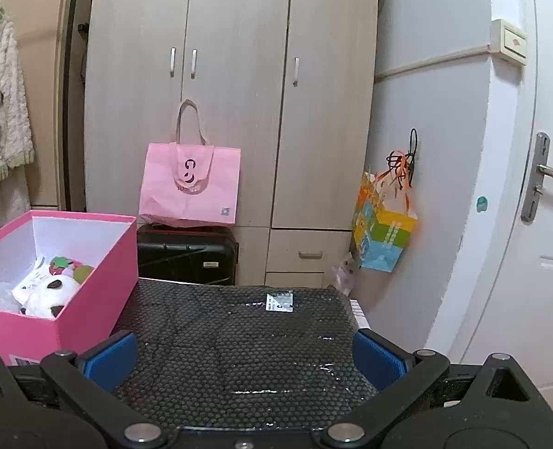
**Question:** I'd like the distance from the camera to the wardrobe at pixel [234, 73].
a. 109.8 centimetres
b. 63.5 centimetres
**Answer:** a

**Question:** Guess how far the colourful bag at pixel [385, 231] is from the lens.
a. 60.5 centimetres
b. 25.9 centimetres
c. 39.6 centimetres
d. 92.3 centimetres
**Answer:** d

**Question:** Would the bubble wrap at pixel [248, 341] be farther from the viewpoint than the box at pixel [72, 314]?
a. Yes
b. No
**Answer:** a

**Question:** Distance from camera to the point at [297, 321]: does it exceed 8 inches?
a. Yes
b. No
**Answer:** a

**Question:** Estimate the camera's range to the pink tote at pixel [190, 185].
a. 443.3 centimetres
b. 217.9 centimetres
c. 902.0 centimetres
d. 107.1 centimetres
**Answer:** d

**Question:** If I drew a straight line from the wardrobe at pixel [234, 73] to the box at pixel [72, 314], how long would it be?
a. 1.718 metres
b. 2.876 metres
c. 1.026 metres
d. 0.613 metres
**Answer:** c

